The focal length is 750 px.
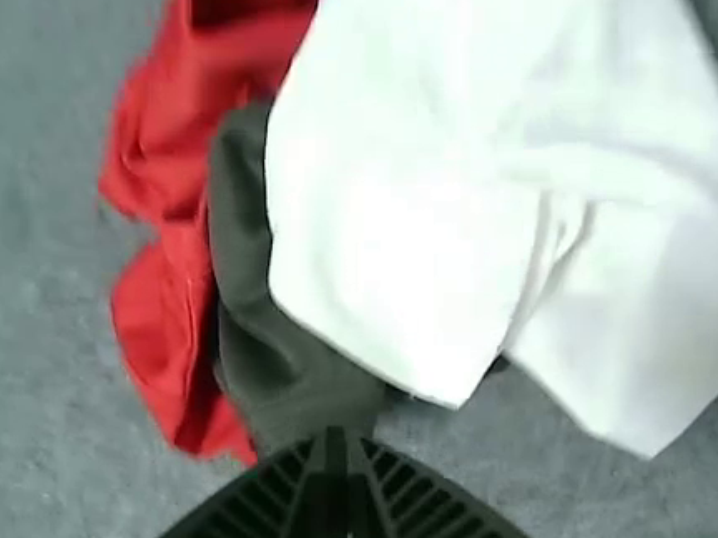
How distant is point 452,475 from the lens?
0.947 ft

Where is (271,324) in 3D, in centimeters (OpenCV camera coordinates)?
(-2.9, 1.8, 24.8)

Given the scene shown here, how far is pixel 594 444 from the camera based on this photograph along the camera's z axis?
27.7 centimetres

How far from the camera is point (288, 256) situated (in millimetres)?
241

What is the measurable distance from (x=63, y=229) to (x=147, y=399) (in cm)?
10.8

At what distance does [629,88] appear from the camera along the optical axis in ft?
0.70

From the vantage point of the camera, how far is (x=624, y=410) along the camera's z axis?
0.24m

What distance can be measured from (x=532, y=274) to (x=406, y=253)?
0.124 feet

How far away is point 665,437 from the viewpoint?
236 mm

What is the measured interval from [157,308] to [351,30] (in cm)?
14.5

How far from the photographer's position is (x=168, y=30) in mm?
256

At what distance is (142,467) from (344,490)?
228mm

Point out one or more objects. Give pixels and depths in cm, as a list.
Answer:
- white shirt [491, 170]: 20.5 cm

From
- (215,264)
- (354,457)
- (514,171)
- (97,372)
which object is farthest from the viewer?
(97,372)

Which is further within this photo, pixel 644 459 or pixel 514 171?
pixel 644 459

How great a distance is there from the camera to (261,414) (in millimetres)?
235

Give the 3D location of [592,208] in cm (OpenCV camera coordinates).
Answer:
(7.0, -1.8, 22.4)

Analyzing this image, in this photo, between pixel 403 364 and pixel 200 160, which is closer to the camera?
pixel 403 364
